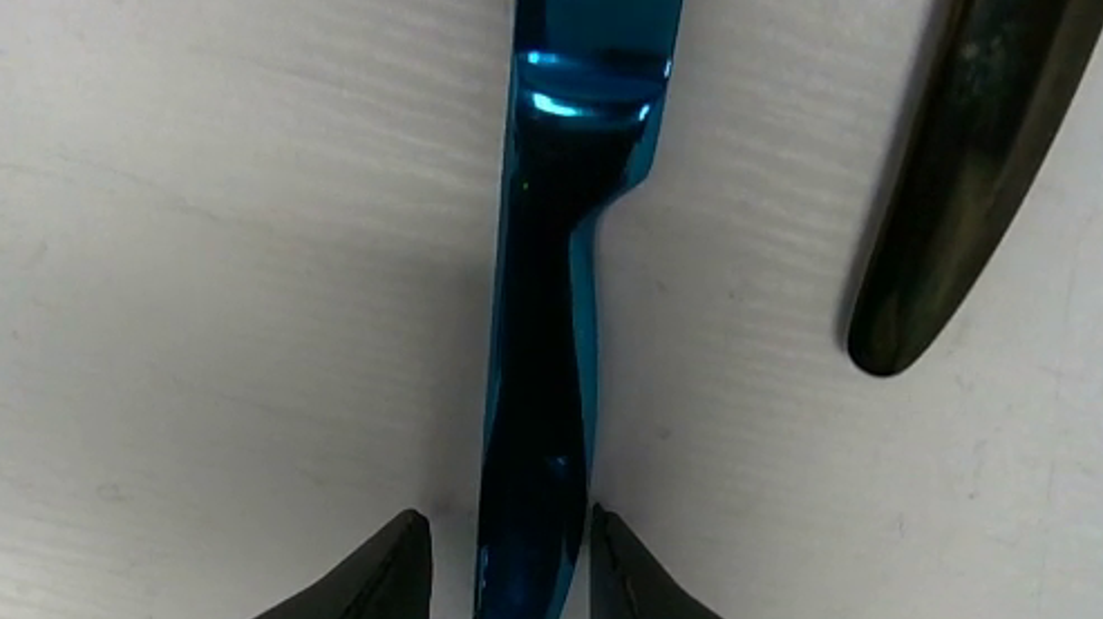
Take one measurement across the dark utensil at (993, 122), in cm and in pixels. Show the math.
Real span ≈ 1.7 cm
Edge pixels: (913, 94), (1050, 143)
Span in pixels = √((1050 - 913)² + (143 - 94)²) = 145 px
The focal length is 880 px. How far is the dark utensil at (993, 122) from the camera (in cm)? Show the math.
Depth = focal length · real span / span in pixels = 880 · 1.7 / 145 = 10.3 cm
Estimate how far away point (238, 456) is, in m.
0.147
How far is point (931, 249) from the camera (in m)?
0.112
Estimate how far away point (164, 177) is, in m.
0.121
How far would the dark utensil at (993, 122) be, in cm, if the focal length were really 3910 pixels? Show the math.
Depth = focal length · real span / span in pixels = 3910 · 1.7 / 145 = 45.8 cm
